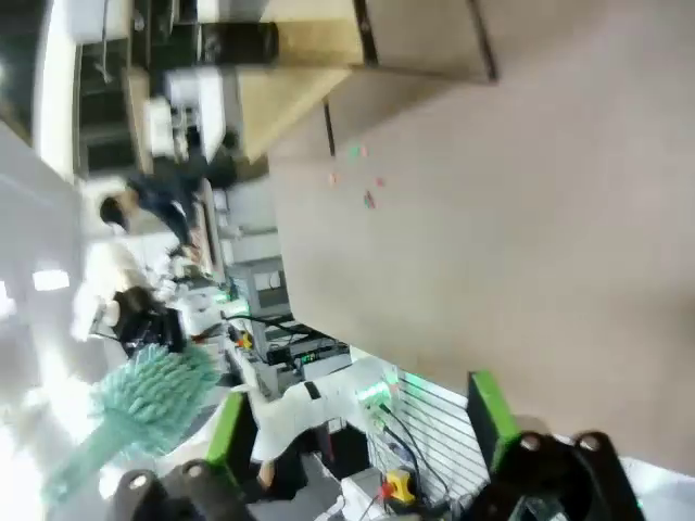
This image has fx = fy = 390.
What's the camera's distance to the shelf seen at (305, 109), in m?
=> 0.403 meters
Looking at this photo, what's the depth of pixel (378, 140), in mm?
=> 573 millimeters
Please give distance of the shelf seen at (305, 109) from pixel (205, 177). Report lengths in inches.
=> 78.2 inches
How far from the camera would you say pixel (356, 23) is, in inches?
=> 11.1 inches
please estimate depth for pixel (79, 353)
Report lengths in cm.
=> 384.5 centimeters
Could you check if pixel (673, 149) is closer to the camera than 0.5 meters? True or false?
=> True
